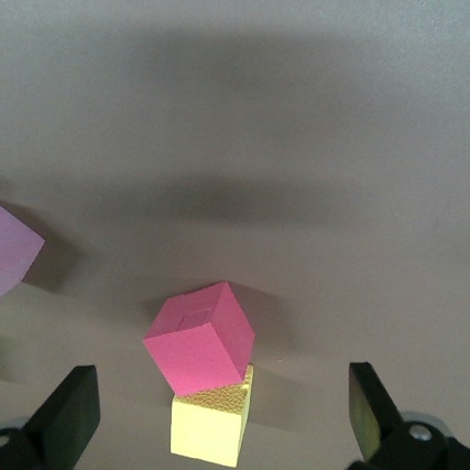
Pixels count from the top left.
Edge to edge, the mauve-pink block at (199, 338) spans 3.3 inches.
